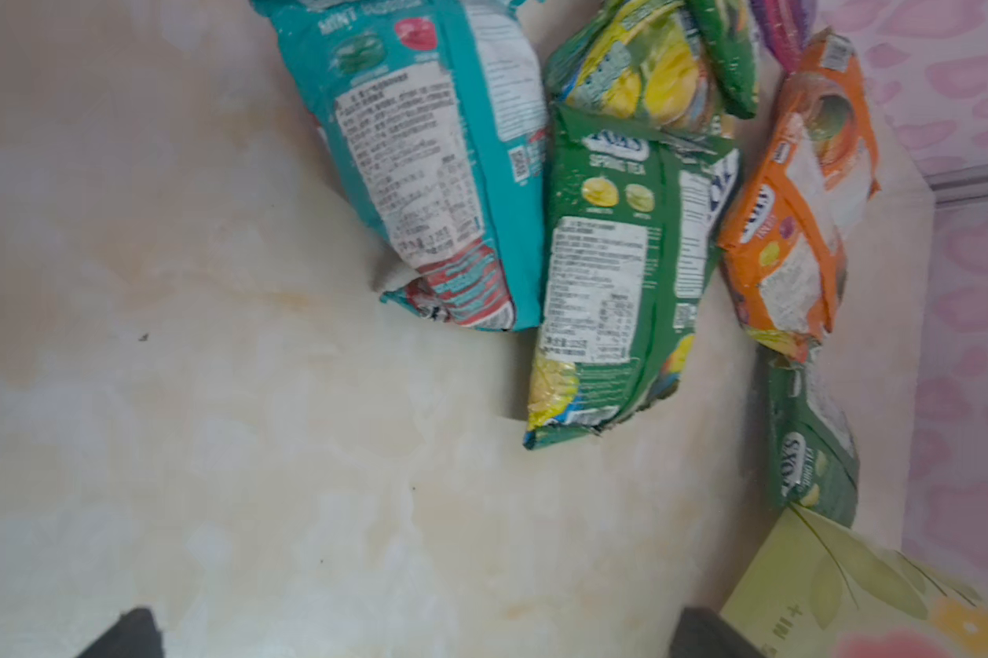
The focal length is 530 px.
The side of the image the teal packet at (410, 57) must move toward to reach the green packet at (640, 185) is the right.
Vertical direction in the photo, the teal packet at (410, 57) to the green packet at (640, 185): down.
